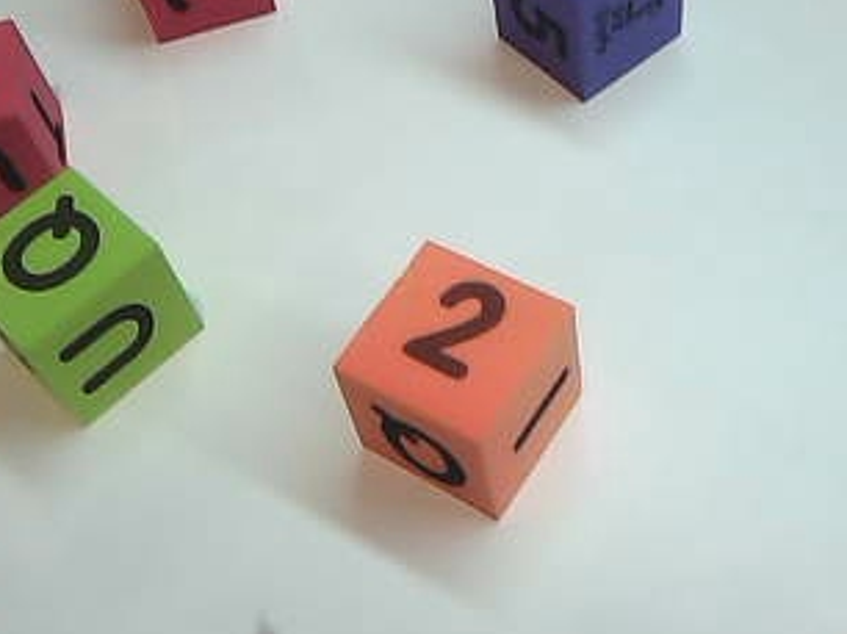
I'd like the distance from the camera to the orange block near x=458, y=372.
Around 348 millimeters.
Would the orange block near x=458, y=372 make it through a 30 millimeters-wide passage?
Nope
Test: the lime-green block near x=65, y=275 width greater than 140 millimeters?
Nope
Say the depth of the lime-green block near x=65, y=275.
389 millimeters from the camera.
